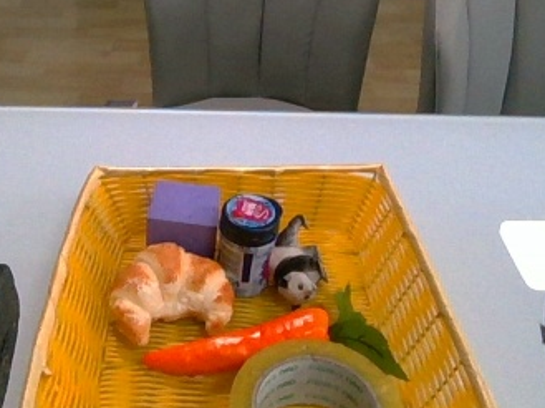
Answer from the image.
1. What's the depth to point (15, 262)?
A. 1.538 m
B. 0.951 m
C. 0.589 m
C. 0.589 m
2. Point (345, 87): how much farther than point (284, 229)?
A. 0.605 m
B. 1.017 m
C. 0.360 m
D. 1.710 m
A. 0.605 m
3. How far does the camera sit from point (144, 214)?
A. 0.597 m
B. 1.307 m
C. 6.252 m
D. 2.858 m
A. 0.597 m
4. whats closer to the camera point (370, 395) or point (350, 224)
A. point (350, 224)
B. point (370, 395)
B. point (370, 395)
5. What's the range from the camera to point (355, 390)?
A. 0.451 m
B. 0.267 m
A. 0.451 m
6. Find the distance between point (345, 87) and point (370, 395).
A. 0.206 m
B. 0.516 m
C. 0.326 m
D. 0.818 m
D. 0.818 m
